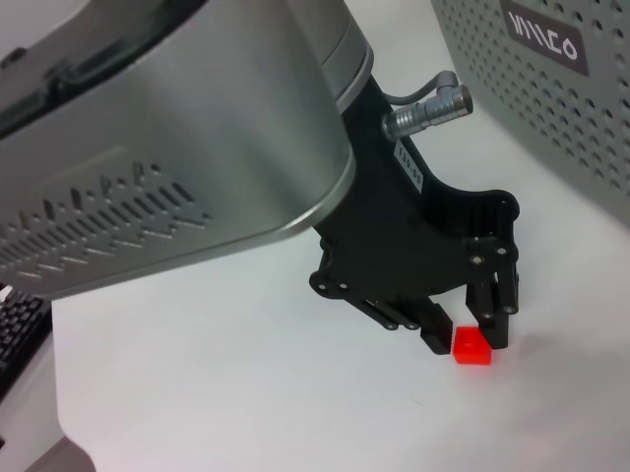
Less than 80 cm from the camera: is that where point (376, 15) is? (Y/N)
Y
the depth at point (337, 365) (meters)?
Approximately 0.315 m.
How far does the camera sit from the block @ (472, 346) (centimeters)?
I'd say 28.0 cm.
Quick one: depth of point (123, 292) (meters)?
It's 0.435 m away.
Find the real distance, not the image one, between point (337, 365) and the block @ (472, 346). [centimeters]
About 7.4 cm apart.
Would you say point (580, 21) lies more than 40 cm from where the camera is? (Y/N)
N
